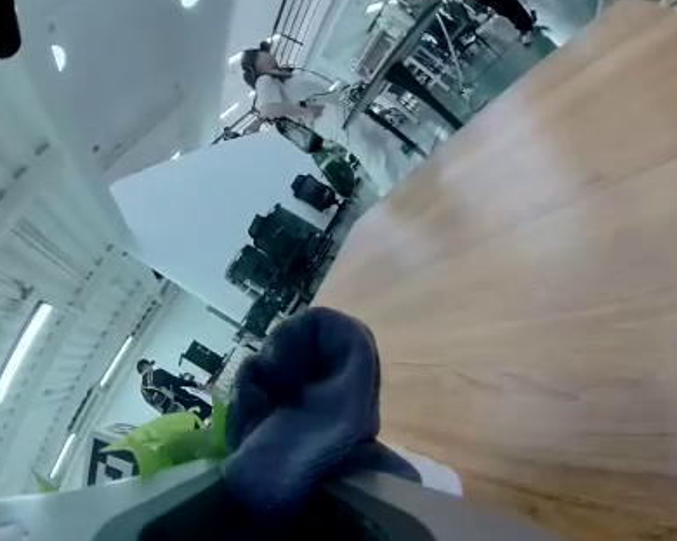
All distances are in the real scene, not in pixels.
The straight-line distance between pixel column 507, row 363 and pixel column 124, row 260 is 4.2 metres.
Pixel column 124, row 260 has a depth from the camera of 3.0 metres.
A string stretched from pixel column 299, row 247 to pixel column 61, row 283 would measure 2.9 metres.
Pixel column 205, row 288 sits deeper in the scene than pixel column 507, row 363, by 2.9 metres.
Pixel column 299, row 247 sits 3.1 metres from the camera.
The vector from pixel column 488, row 210 to pixel column 335, row 444 has a length of 0.4 metres.
Pixel column 61, row 283 appears at a camera distance of 2.0 metres.
